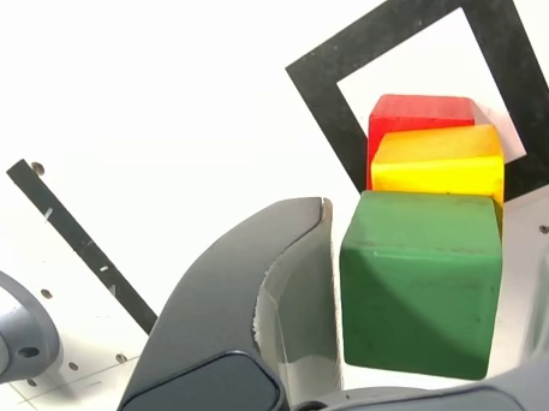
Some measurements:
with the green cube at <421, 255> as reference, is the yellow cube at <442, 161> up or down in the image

up

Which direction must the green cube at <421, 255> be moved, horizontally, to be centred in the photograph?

left

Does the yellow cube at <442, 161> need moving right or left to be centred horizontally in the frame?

left

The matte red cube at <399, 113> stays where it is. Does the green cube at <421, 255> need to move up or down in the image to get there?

up

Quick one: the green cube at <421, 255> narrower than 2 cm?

no

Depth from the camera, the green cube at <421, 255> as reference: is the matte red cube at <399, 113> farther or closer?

farther

